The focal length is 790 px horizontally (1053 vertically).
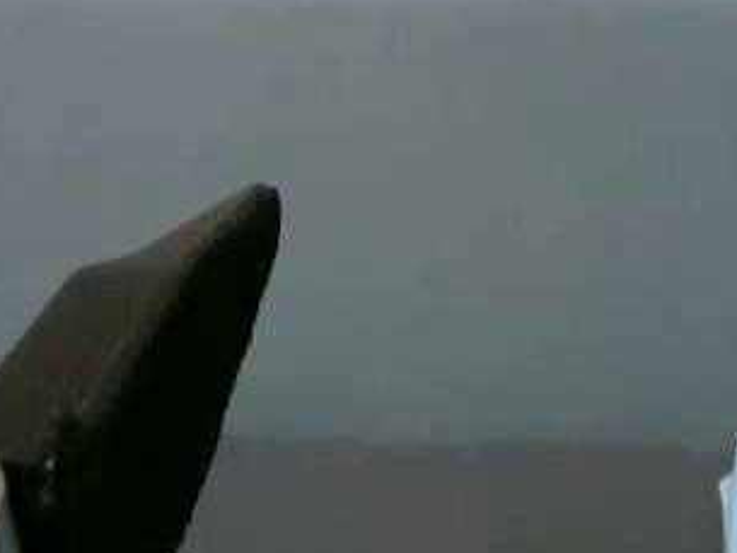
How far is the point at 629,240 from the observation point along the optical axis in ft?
2.385

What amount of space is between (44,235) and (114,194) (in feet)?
0.260

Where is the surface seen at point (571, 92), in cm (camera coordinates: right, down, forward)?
(19.1, -13.0, 71.5)

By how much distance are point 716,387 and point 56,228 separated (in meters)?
0.662

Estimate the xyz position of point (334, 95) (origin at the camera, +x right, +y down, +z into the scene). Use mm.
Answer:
(-29, -129, 760)

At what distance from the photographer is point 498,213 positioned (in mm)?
748

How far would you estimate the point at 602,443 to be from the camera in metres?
0.765

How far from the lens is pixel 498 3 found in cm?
71.6

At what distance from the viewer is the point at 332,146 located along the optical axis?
769 millimetres

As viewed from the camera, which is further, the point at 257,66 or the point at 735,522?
the point at 257,66

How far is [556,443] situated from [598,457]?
0.177 feet

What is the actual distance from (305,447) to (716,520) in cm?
37.3

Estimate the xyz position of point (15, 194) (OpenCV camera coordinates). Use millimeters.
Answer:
(-336, -62, 840)

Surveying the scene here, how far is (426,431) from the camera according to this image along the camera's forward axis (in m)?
0.800

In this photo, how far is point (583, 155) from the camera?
2.369 ft

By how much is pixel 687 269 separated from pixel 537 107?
18.8 cm

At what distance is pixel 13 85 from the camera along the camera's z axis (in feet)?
2.689

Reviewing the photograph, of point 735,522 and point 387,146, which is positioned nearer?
point 735,522

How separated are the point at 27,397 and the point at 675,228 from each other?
2.323 ft

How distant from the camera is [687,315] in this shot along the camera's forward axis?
72.8 cm
